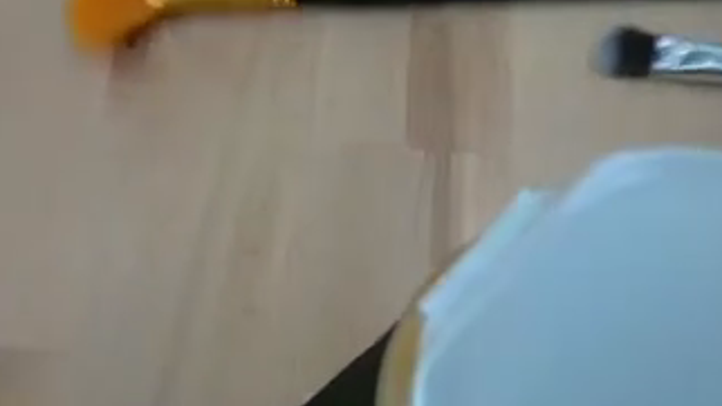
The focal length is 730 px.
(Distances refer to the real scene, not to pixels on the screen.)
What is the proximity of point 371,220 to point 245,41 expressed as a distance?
0.160 ft

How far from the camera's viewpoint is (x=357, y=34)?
0.167m

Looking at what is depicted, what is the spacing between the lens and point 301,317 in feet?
0.507

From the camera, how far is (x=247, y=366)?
0.500ft

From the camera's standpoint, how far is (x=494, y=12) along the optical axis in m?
0.168

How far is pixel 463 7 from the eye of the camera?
168 mm

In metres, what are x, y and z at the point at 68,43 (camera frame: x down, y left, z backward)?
(-0.034, 0.062, -0.166)

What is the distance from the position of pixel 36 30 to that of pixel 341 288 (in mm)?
86

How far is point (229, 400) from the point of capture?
15.1cm

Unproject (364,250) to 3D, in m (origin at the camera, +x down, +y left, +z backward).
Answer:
(0.010, -0.001, -0.157)

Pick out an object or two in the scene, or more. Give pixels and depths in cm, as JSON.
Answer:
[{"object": "white cap", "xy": [693, 382], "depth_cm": 4.8}, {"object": "orange fan brush", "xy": [115, 3], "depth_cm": 16.7}]

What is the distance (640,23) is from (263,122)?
0.091m

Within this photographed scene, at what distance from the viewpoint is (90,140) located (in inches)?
6.39

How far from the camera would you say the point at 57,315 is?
155 mm

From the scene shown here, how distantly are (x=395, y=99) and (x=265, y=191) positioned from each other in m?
0.035
